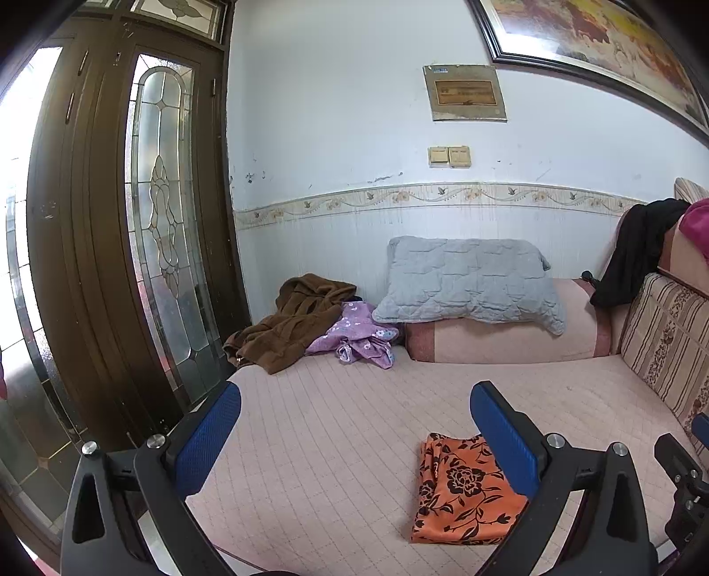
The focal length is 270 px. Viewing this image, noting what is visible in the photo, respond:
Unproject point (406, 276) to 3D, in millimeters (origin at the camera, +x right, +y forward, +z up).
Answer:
(174, 886, 93)

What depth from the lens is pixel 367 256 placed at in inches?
46.49

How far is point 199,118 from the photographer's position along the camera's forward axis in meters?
0.913

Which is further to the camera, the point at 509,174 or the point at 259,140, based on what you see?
the point at 259,140

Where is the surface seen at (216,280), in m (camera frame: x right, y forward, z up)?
(-0.649, 1.163, 0.114)

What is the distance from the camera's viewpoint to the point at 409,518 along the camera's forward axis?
1.132 feet

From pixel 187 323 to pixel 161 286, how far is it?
205 millimetres

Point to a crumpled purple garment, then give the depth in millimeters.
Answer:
(355, 339), 840 millimeters

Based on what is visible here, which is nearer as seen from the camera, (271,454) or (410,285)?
(271,454)

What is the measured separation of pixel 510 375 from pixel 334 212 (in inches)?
37.77

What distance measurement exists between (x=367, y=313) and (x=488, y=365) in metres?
0.452

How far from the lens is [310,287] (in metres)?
1.204

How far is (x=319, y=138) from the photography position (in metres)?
1.069

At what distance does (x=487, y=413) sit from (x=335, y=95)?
1.342m

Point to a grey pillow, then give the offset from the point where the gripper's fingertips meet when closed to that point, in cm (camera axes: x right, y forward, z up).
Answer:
(470,279), offset (36.8, 67.0, 11.3)

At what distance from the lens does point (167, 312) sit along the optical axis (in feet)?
2.962

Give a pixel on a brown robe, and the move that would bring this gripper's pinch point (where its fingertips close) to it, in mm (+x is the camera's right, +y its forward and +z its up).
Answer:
[293, 324], offset (-218, 825, -36)

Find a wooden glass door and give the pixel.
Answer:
[133, 248]

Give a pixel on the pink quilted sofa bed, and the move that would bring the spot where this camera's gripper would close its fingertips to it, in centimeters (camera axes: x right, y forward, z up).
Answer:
(355, 426), offset (0.3, 46.7, -25.2)

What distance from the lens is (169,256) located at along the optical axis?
90.5 centimetres

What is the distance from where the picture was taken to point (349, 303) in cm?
112.7

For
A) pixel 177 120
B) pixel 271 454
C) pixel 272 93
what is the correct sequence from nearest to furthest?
pixel 271 454 → pixel 177 120 → pixel 272 93
